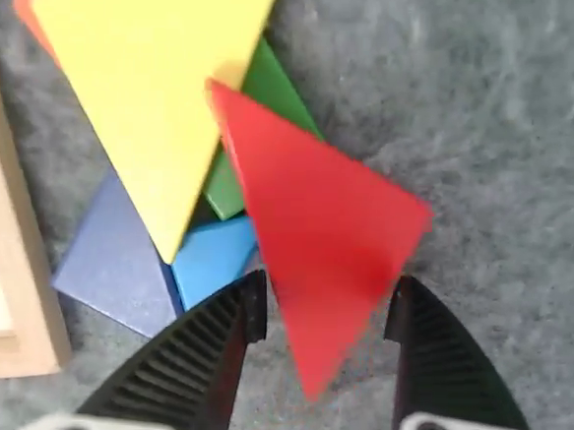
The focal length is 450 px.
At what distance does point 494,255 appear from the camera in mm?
137

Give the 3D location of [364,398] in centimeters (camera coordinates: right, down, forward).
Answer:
(2.6, 6.1, 15.1)

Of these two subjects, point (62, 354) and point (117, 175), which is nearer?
point (117, 175)

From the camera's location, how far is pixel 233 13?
10.7 centimetres

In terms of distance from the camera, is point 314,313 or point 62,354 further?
point 62,354

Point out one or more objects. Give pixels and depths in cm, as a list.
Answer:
- yellow triangle (152, 90): 11.1 cm
- red triangle (319, 217): 11.2 cm

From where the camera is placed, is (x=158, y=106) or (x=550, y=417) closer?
(x=158, y=106)

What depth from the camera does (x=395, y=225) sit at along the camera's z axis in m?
0.115

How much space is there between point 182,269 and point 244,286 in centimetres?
2.4

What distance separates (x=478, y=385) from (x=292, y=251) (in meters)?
0.051

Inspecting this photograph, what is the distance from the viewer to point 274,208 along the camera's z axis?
110mm

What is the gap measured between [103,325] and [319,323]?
0.072m

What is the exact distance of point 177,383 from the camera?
0.281 ft

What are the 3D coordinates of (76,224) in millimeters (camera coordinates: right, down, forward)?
(-64, 3, 136)

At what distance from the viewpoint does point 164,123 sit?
0.114 meters

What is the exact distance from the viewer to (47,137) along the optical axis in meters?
0.129

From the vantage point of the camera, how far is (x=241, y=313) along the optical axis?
11.1 cm

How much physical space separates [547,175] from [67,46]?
0.134 meters
